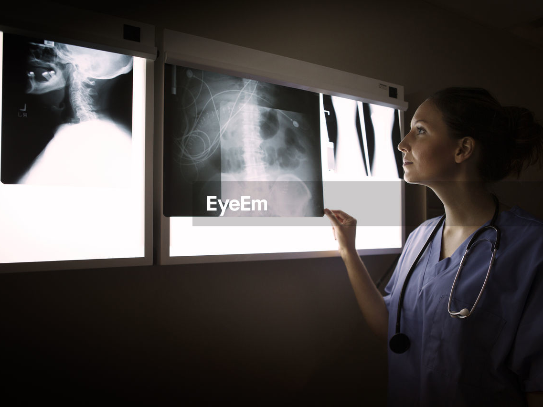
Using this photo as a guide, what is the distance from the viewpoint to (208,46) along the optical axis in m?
1.04

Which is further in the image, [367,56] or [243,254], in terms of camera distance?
[367,56]

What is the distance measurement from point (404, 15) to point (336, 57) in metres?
0.50

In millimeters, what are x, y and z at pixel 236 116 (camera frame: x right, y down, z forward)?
(-105, -261, 1062)

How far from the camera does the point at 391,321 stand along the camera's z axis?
3.39ft

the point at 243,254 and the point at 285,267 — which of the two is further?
the point at 285,267

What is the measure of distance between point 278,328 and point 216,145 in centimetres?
65

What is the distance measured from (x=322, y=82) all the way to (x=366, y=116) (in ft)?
0.70

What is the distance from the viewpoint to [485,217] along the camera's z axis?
3.06 ft

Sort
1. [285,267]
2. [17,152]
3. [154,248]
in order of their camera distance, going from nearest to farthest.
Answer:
[17,152] → [154,248] → [285,267]

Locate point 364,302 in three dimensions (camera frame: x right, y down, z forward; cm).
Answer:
(29, 31, 111)

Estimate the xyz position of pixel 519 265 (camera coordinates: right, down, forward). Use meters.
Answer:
(0.58, 0.14, 0.80)

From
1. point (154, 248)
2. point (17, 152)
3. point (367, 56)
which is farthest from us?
point (367, 56)

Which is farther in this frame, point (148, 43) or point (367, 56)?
point (367, 56)

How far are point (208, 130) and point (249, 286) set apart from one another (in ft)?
1.71

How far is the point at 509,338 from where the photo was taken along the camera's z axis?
0.77m

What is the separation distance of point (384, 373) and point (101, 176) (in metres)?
1.31

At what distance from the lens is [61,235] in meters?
0.85

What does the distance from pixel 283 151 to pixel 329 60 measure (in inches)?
19.8

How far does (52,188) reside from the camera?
0.84 metres

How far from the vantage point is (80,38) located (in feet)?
2.82

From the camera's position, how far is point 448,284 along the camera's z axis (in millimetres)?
874

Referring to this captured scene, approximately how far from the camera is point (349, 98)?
4.18 ft
